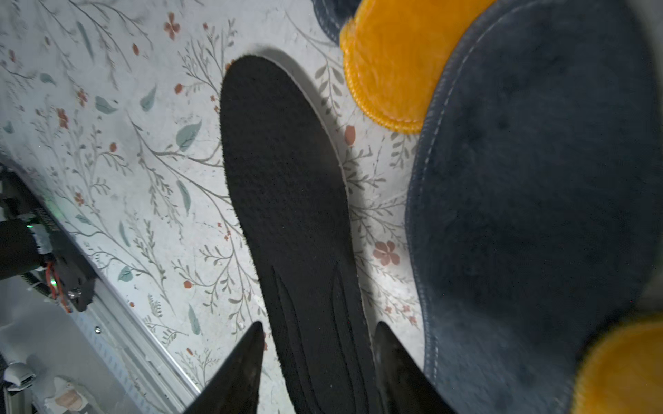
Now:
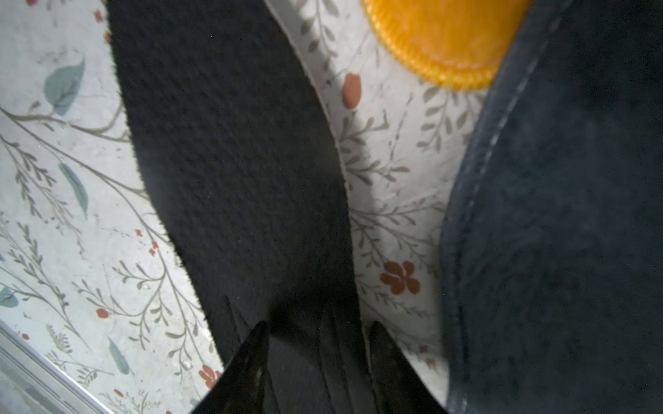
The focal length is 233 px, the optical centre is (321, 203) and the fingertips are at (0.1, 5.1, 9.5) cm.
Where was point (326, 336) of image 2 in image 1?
[337, 295]
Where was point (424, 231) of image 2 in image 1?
[398, 220]
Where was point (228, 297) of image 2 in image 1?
[273, 267]
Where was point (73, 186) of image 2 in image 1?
[182, 195]
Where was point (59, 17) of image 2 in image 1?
[191, 98]
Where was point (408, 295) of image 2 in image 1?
[392, 266]
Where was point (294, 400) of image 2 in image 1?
[315, 347]
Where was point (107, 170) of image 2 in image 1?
[205, 184]
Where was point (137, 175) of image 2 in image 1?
[225, 186]
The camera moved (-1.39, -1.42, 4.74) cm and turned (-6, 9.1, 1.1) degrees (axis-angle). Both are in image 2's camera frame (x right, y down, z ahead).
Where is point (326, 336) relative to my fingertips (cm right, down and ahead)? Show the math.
Match in image 1: (337, 295)
Lens distortion: small
Corrected for the turn = (337, 295) rotated by (6, -9.1, -1.1) degrees = (301, 268)
Shift in y = 268 − 336 = -68 px
Pixels from centre = 268 − 203 = 65 px
Depth = (focal length × move down − pixels from centre × move ahead) / shift = (233 × (-1.42) − 65 × 4.74) / (-68) = (-330.86 − 308.1) / (-68) = -638.96 / (-68) = 9.4 cm
Right of the camera ≈ 0.2 cm
Down from the camera ≈ 5.0 cm
Offset = (right, down, depth) − fingertips = (0.2, 5.0, 9.4) − (0.1, 5.1, 9.5) = (0.1, -0.1, -0.1) cm
Between the fingers? yes
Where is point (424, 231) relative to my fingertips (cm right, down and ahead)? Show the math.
Match in image 1: (398, 220)
Lens distortion: small
Corrected for the turn = (398, 220) rotated by (6, -9.1, -1.1) degrees = (359, 194)
Shift in x = 359 − 424 = -65 px
Pixels from centre = 359 − 321 = 38 px
Depth = (focal length × move right − pixels from centre × move ahead) / shift = (233 × (-1.39) − 38 × 4.74) / (-65) = (-323.87 − 180.12) / (-65) = -503.99 / (-65) = 7.8 cm
Right of the camera = (x − centre x) × depth / focal length = (424 − 321) × 7.8 / 233 = 3.4 cm
Down from the camera = (y − centre y) × depth / focal length = (231 − 203) × 7.8 / 233 = 0.9 cm
Offset = (right, down, depth) − fingertips = (3.4, 0.9, 7.8) − (0.1, 5.1, 9.5) = (3.3, -4.2, -1.7) cm
Between the fingers? no
